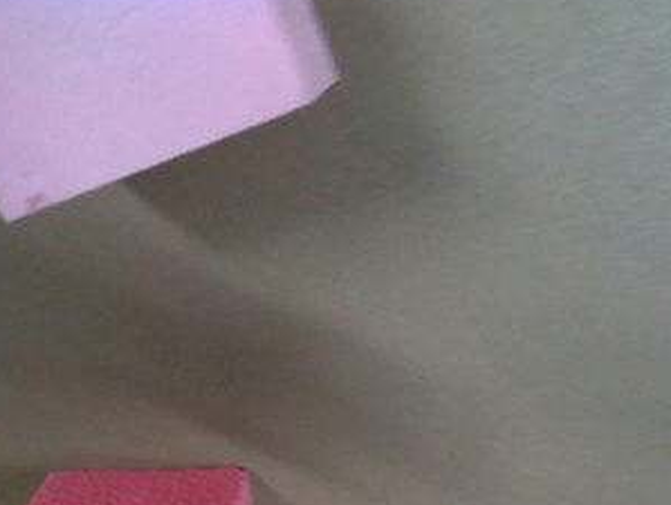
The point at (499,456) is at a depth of 0.233 m.
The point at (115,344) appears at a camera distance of 0.233 m.
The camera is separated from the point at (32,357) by 0.235 m.
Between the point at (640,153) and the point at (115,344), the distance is 0.141 m.
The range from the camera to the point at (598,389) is 0.227 m.
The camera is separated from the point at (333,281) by 0.224 m.
